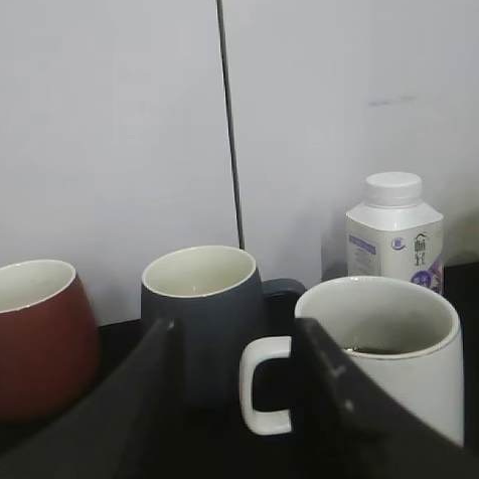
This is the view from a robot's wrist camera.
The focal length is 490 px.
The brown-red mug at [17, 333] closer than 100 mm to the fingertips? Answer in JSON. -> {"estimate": false}
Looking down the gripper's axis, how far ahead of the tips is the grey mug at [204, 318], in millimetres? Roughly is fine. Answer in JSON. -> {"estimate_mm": 161}
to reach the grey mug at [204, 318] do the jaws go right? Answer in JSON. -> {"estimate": false}
